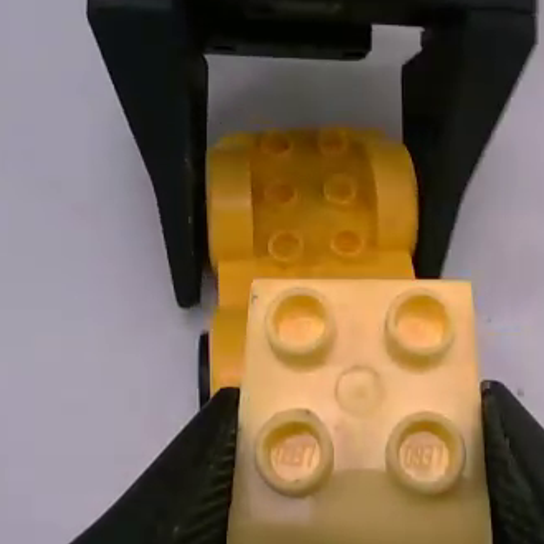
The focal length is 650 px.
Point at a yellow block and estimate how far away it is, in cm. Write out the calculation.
Location: (303, 202)
Edges: (211, 260), (410, 257)
Span in pixels = sqrt((410 - 211)**2 + (260 - 257)**2) = 199 px
True span ~ 4.9 cm
Distance = focal length * true span / span in pixels = 650 * 4.9 / 199 = 16.0 cm
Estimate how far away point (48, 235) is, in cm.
18.9
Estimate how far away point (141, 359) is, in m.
0.172
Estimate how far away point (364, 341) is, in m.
0.093
